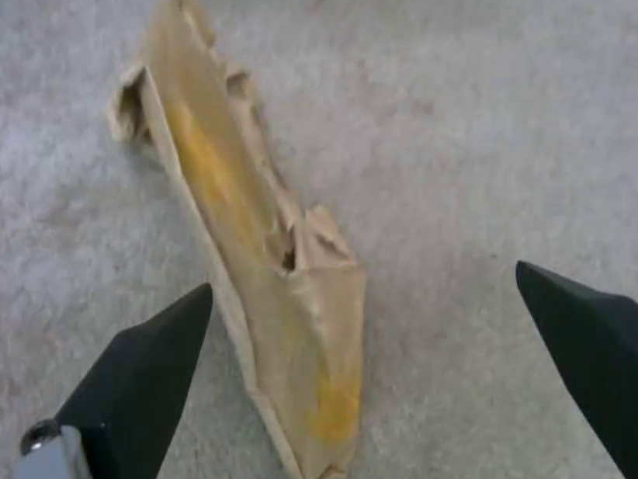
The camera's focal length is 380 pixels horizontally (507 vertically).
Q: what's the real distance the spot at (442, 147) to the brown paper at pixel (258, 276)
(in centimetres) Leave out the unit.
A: 14.8
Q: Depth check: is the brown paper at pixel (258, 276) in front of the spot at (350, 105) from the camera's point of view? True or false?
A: True
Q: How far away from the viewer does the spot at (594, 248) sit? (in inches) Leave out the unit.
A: 9.3
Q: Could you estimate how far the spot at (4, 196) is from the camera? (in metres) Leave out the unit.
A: 0.197
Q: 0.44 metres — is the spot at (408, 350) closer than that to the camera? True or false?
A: True
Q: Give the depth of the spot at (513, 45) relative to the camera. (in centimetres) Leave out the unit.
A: 28.3
